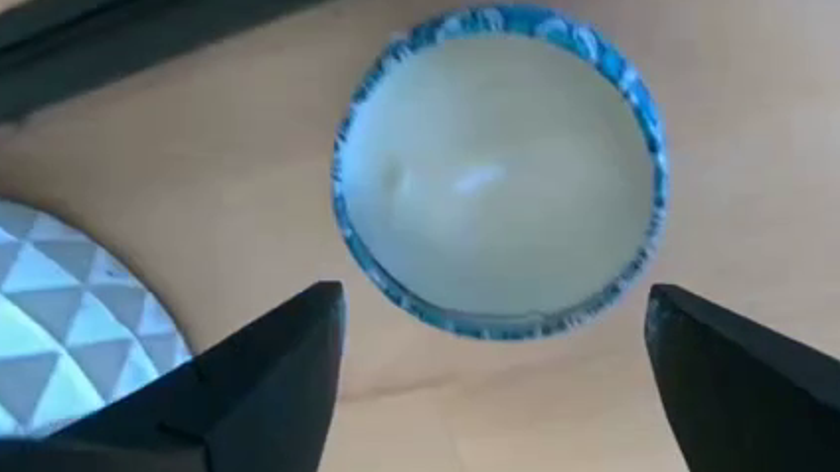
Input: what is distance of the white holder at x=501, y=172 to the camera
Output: 11.7cm
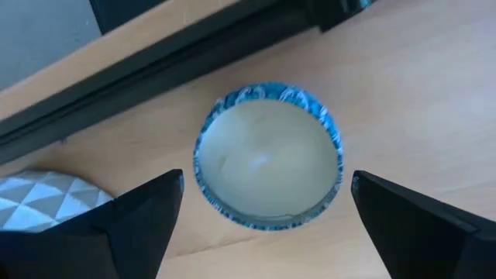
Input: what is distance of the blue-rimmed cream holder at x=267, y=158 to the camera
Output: 10.3cm
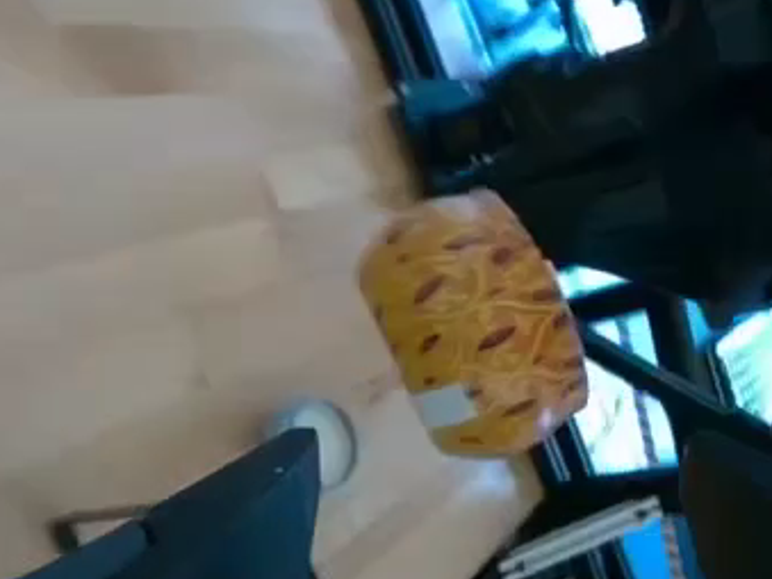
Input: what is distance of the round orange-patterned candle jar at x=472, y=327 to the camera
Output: 15.0cm
